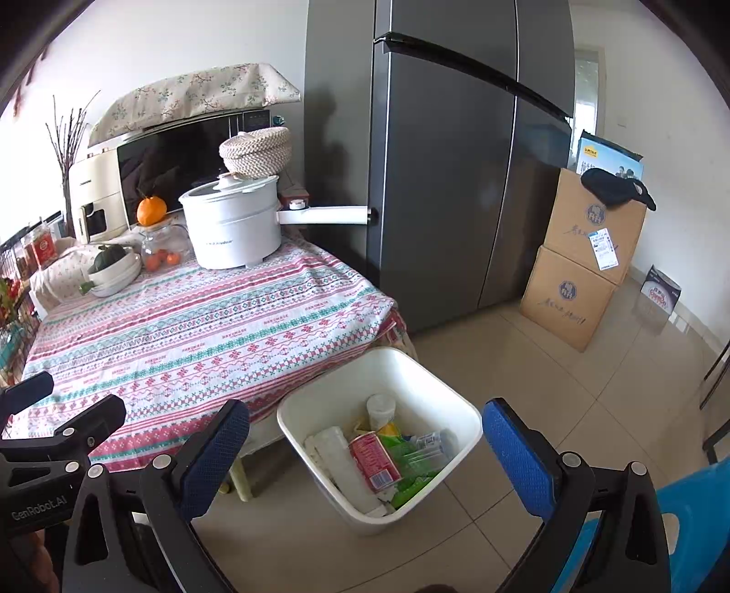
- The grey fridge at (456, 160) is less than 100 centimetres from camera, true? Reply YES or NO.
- YES
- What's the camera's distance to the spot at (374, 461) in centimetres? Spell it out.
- thirty-seven centimetres
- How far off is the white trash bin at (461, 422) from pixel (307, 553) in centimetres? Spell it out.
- thirty-eight centimetres
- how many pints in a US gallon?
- There are 8 US pints in a US gallon.
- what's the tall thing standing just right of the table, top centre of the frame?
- That's a large refrigerator.
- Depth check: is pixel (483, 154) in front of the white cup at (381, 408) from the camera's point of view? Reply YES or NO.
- NO
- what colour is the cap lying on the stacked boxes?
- The cap is black.
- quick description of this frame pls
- A gripper's two arms reach into a home kitchen area with a cloth-covered table, a big fridge, a tub holding packaging waste and some stacked cardboard boxes.
